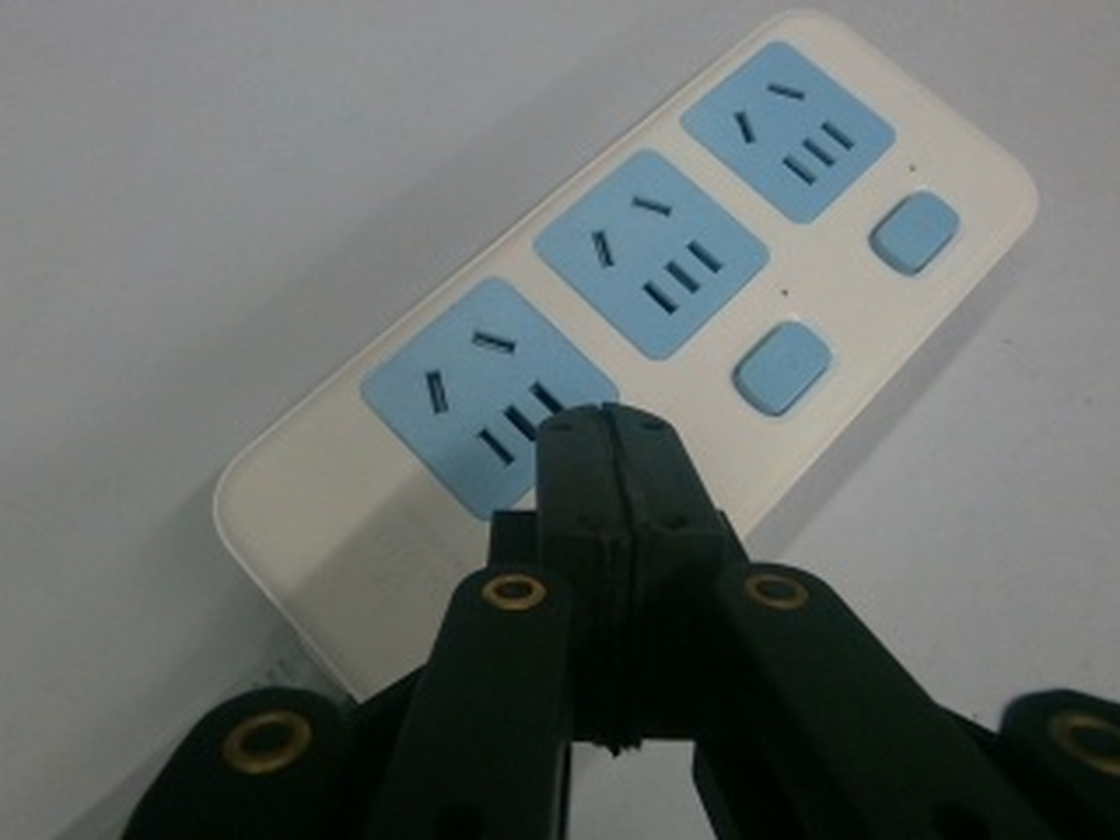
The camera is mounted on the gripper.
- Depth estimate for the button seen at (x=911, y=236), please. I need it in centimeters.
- 14.9cm.
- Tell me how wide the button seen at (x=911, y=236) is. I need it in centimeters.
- 1.2cm.
